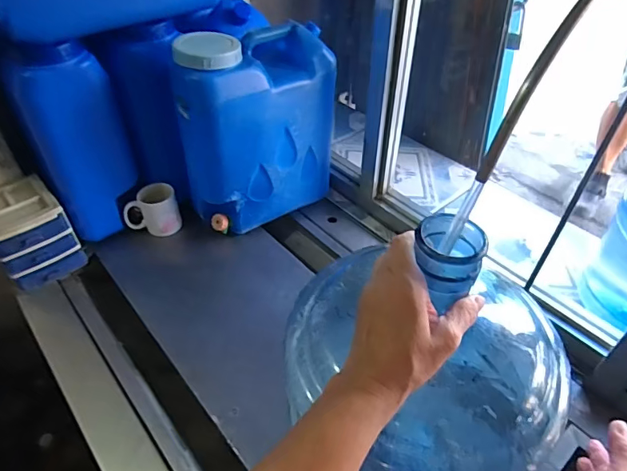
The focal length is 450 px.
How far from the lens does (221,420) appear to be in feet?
2.40

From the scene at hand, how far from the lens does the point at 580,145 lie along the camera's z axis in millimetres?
2083

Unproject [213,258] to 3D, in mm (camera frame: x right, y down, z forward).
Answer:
(-226, 51, 1030)

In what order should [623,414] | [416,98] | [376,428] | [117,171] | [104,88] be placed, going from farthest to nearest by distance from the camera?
[416,98] > [117,171] > [104,88] > [623,414] > [376,428]

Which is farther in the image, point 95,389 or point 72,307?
point 72,307

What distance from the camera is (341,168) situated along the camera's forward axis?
1165 mm

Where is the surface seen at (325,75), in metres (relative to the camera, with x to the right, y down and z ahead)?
(0.026, -0.335, 0.937)

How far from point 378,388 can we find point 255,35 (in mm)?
787

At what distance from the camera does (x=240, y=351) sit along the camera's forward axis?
32.70 inches

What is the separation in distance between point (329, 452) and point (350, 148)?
1.14 meters

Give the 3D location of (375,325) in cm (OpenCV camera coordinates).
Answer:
(4.6, 6.6, 33.7)

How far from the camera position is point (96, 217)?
1.02m

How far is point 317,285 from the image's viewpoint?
462mm

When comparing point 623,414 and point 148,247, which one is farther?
point 148,247

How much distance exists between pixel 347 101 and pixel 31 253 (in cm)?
118.7

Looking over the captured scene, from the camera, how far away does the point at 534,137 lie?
2.25 meters

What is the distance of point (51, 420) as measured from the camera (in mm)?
1176

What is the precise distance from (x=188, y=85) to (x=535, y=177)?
1.76 m

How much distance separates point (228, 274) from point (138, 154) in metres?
0.34

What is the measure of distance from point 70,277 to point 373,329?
86.8 cm

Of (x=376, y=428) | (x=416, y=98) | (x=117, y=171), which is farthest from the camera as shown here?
(x=416, y=98)

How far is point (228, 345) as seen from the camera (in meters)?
0.85

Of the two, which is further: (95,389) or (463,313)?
(95,389)
